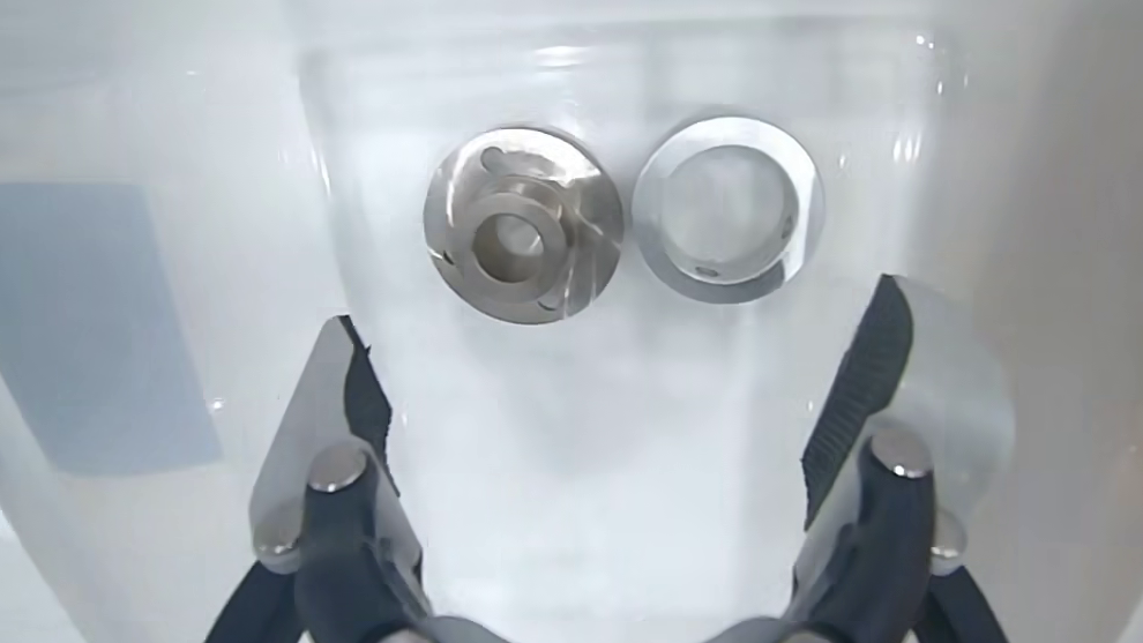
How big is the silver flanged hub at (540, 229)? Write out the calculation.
Physical span ≈ 5.7 cm
Opposite edges: (424, 203), (621, 247)
Span in pixels = sqrt((621 - 424)^2 + (247 - 203)^2) = 202 px
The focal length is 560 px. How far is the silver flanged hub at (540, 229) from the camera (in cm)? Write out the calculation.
Distance from the camera = focal length * physical span / span in pixels = 560 * 5.7 / 202 = 15.8 cm
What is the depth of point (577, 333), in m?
0.17
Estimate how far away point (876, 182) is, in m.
0.15
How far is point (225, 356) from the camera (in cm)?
17.8
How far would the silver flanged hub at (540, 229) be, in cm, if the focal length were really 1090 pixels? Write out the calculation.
Distance from the camera = focal length * physical span / span in pixels = 1090 * 5.7 / 202 = 30.8 cm
